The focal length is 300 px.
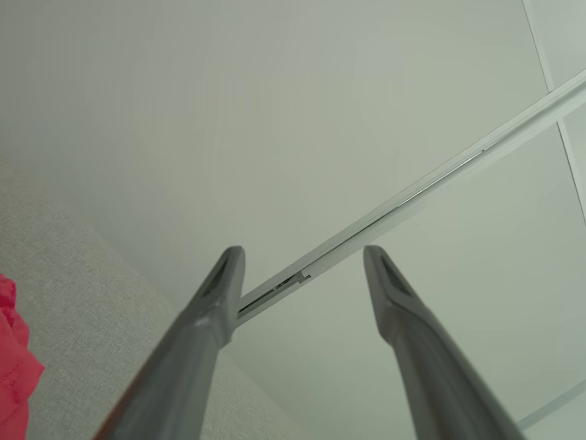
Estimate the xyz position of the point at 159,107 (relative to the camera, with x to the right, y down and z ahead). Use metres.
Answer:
(-0.262, -0.221, 0.608)

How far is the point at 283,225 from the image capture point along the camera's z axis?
2.324 ft

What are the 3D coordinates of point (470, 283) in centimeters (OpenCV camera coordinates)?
(49.7, 17.6, 79.7)

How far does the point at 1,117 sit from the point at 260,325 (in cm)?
69.4

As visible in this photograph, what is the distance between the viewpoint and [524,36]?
63.8 cm

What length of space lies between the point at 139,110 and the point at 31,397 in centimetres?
54.3

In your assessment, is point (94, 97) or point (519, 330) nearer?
point (94, 97)

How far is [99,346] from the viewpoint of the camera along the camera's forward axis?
26.7 cm

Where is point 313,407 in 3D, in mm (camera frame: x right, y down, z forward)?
(61, 572, 877)

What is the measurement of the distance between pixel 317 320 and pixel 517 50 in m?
0.807

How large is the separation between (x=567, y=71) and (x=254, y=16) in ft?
2.379

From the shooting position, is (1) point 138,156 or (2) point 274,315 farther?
(2) point 274,315

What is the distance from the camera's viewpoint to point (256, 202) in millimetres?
685

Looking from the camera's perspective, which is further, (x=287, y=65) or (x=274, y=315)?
(x=274, y=315)

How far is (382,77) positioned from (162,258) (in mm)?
628

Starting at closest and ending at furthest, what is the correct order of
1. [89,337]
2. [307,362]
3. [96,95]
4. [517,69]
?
[89,337] → [96,95] → [517,69] → [307,362]

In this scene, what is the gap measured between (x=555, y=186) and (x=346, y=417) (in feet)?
2.944

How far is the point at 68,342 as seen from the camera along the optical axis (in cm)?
24.5

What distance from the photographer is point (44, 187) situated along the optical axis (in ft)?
1.175

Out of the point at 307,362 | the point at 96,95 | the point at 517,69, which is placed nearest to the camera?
the point at 96,95

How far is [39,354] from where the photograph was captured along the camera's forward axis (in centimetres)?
21.7

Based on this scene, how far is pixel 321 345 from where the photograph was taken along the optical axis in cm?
81.8

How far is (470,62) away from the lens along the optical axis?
64.6cm
